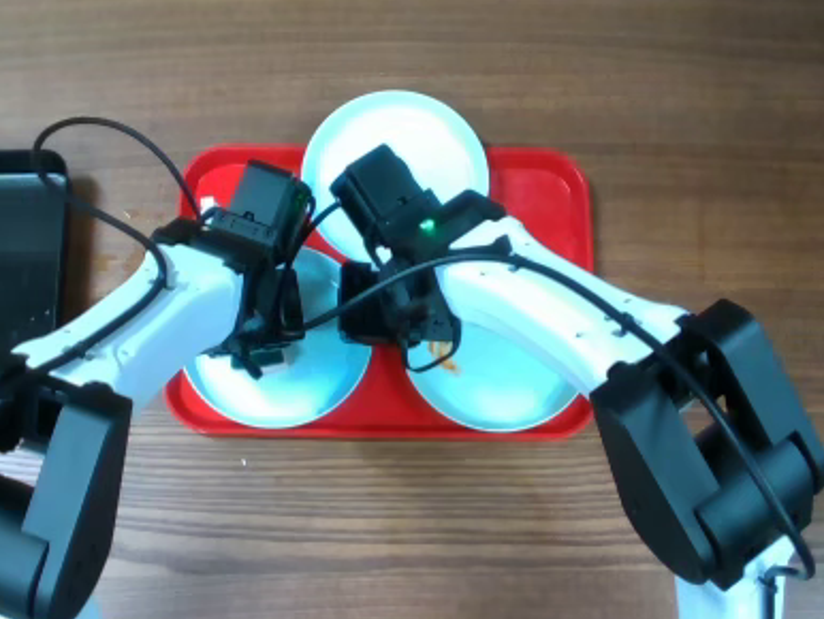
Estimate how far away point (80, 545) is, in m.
0.47
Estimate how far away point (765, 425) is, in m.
0.49
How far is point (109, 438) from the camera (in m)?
0.46
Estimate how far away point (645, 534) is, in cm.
53.7
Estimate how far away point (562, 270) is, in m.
0.58
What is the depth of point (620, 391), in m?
0.48
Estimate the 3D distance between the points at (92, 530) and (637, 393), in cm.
27.5
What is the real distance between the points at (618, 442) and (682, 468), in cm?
3.3
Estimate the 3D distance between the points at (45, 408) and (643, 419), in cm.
29.8
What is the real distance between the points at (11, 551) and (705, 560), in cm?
34.1
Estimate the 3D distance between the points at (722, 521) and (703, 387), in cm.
7.7
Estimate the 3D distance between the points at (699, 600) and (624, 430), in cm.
17.6
